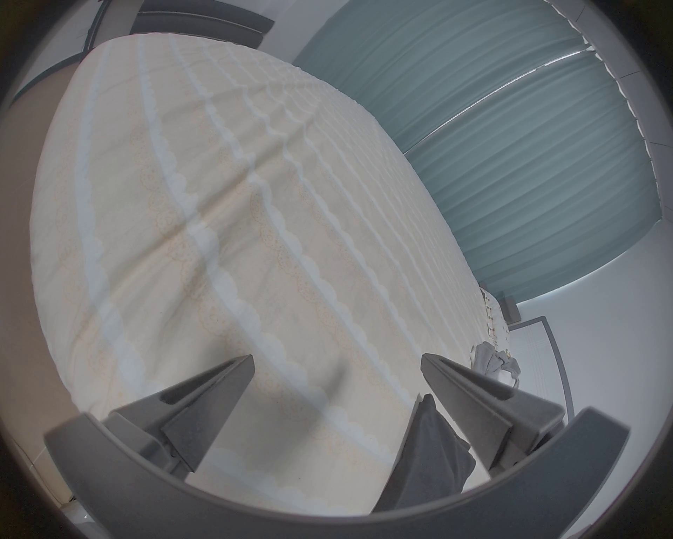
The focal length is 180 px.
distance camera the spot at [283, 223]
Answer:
17.2 cm
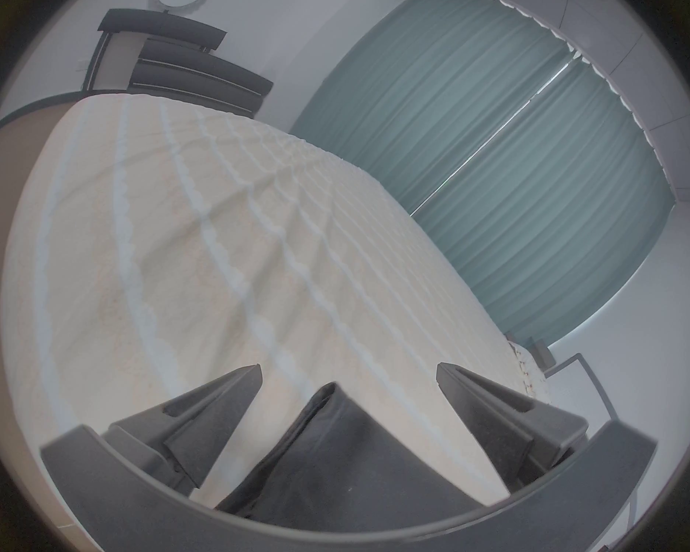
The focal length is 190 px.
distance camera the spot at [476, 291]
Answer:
137.4 cm
